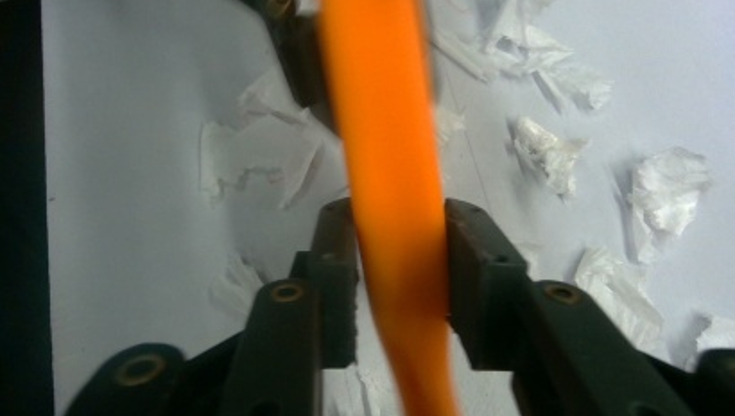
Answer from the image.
[request] Camera-to-narrow orange bar near x=386, y=130 range?
A) 129 mm B) 85 mm C) 56 mm D) 195 mm
[reply] B
[request] What is the depth value of the surface at x=393, y=70?
A) 55 mm B) 125 mm C) 36 mm D) 83 mm
[reply] D
[request] Tell me how far into the scene the surface at x=370, y=370 sits, measured from the camera.
A) 167 mm B) 313 mm C) 585 mm
[reply] A
[request] Where along the depth axis is the surface at x=371, y=142, counting from the camera?
A) 172 mm B) 86 mm C) 43 mm D) 343 mm
[reply] B
[request] What's the distance from my viewpoint to the surface at x=522, y=40?
A) 146 mm B) 236 mm
[reply] B
